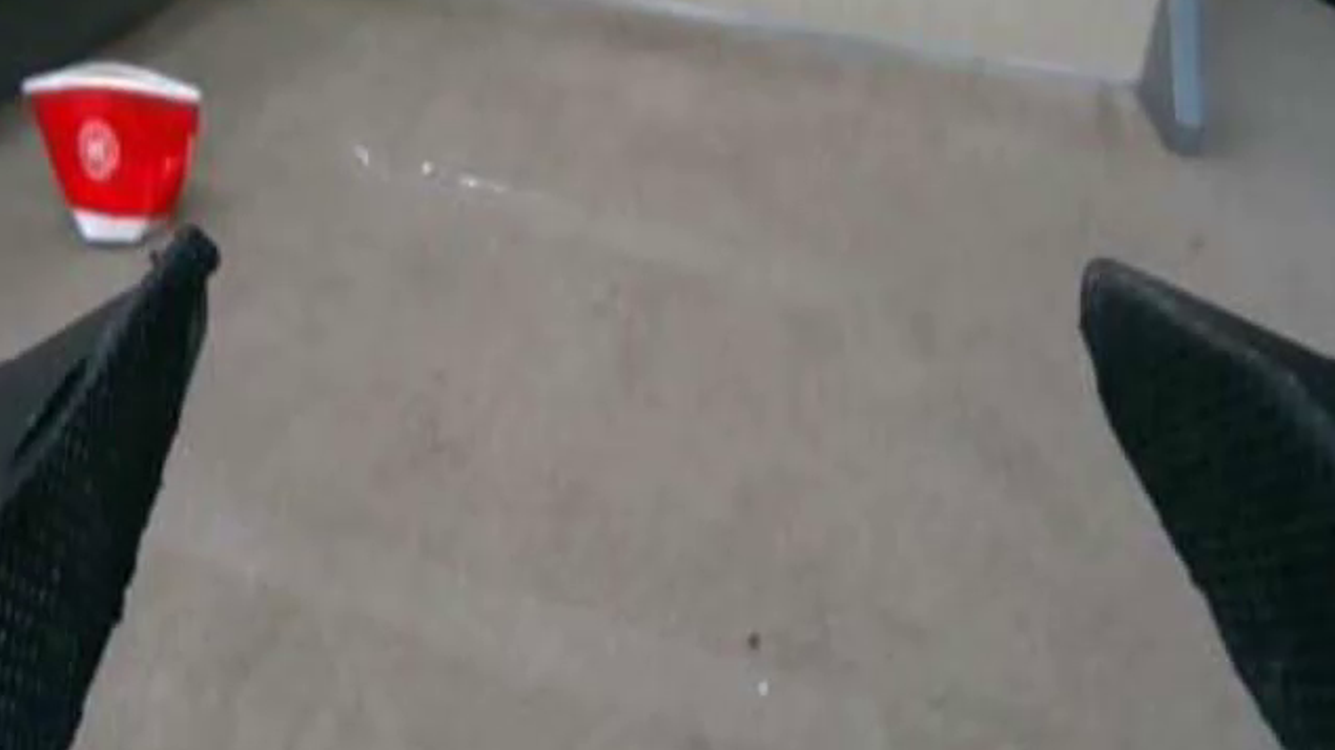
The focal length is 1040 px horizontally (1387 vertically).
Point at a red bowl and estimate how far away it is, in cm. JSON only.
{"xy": [118, 122], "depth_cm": 85.9}
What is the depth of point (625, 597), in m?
0.623
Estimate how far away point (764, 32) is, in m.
1.267
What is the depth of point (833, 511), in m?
0.683
